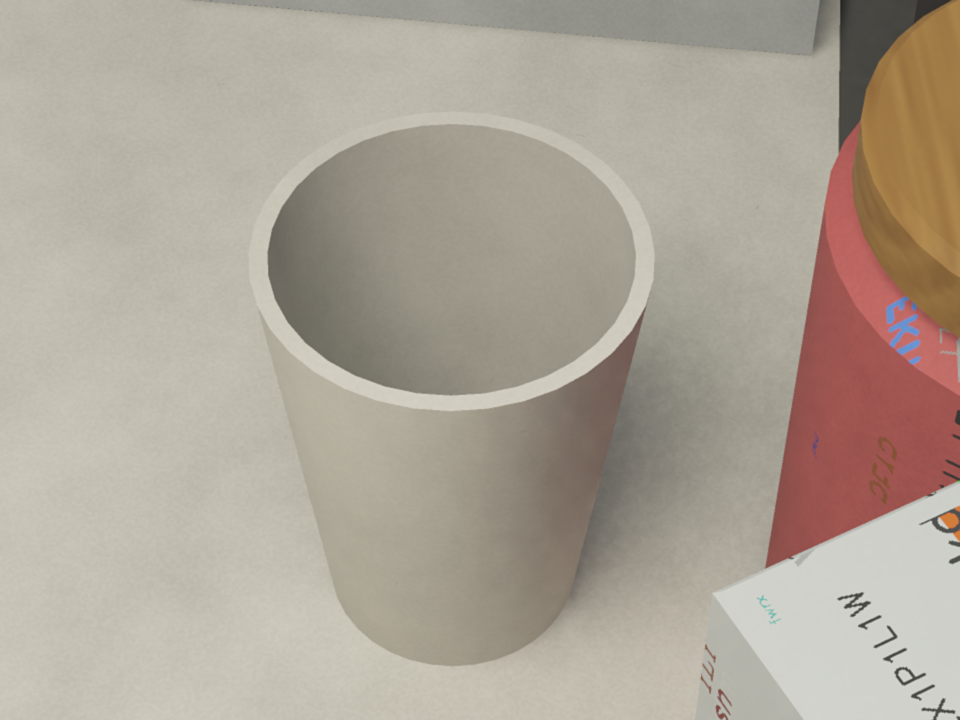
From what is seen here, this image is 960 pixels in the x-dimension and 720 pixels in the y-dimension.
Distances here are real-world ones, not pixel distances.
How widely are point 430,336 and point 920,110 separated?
0.12 metres

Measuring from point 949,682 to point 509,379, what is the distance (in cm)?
18.7

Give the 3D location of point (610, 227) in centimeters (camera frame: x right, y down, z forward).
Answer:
(2.2, -2.2, 40.6)

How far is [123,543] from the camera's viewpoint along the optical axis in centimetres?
46.2

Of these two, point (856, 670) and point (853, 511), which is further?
point (853, 511)

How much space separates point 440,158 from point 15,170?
5.62 inches

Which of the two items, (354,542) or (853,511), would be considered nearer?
(853,511)

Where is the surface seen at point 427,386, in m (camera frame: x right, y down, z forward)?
(-0.010, 0.005, 0.454)

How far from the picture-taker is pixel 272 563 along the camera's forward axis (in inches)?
18.08

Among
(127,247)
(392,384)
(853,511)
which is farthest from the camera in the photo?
(127,247)

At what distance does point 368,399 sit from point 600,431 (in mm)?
46

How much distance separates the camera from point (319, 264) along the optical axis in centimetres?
41.8

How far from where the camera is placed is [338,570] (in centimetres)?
43.6

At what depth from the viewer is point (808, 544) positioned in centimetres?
40.1

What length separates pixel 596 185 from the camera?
15.99 inches

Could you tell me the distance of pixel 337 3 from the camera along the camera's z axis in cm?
55.5

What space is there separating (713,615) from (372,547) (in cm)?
14.0

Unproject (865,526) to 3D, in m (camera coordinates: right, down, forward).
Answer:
(0.045, 0.019, 0.285)

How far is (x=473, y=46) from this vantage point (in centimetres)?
55.2

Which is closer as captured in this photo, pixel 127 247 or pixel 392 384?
pixel 392 384

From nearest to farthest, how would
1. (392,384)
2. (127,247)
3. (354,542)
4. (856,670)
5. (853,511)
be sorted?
(856,670) → (853,511) → (354,542) → (392,384) → (127,247)

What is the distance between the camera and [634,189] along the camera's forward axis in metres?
0.52

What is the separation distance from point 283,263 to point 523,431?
0.174 ft
